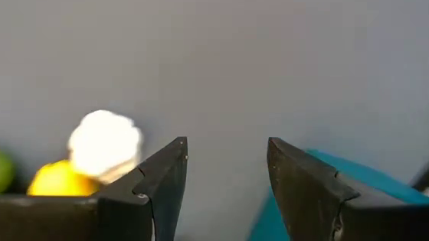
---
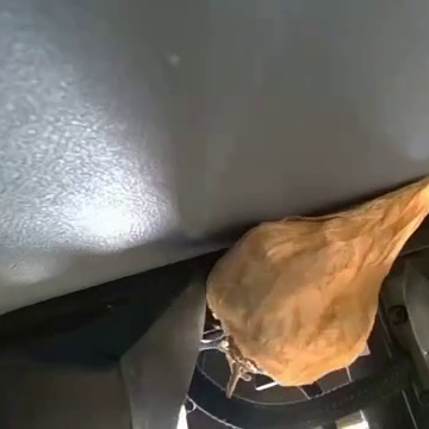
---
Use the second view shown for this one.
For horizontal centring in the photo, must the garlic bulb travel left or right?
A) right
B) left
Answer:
B)
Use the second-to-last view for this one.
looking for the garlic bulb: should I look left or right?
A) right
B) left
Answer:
B)
